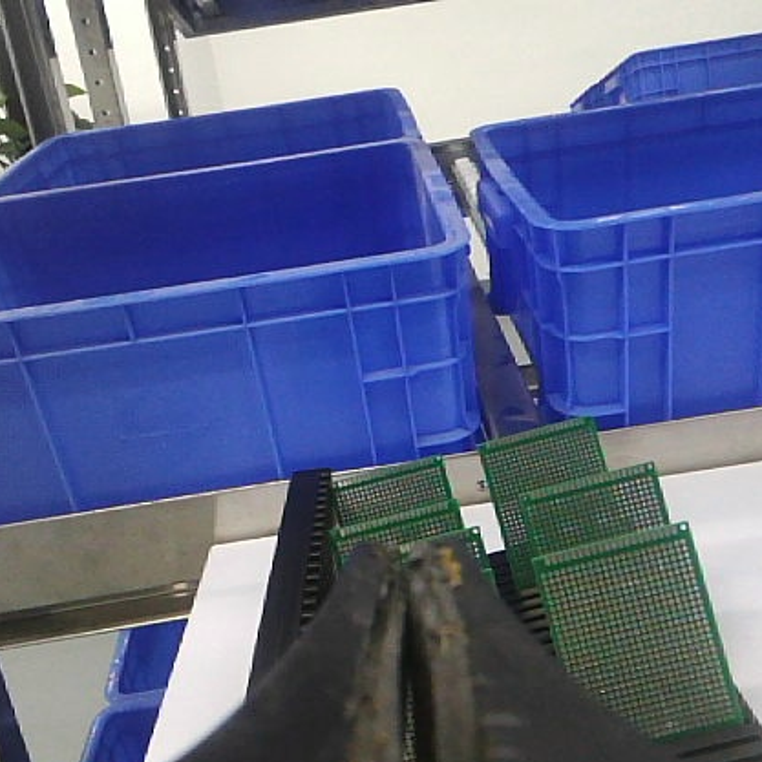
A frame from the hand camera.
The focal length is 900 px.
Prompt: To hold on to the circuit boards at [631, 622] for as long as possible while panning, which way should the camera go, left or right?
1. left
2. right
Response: 2

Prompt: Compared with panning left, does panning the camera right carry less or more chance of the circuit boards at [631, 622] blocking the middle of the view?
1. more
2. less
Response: 1

